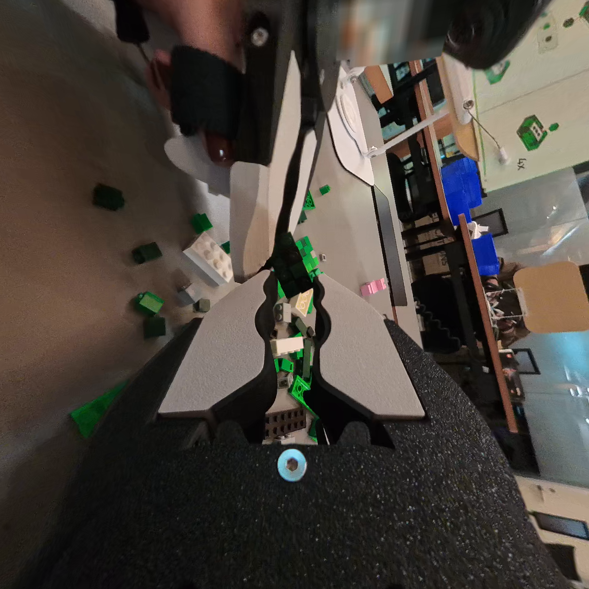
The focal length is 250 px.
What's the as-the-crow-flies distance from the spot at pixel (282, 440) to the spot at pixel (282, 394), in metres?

about 0.032 m

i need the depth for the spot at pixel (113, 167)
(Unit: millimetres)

about 130 mm

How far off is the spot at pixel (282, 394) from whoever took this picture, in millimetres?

about 197 mm

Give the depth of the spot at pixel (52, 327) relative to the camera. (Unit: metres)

about 0.101 m

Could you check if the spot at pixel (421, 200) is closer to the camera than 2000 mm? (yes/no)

yes

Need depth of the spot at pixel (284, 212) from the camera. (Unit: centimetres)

about 13.7 cm

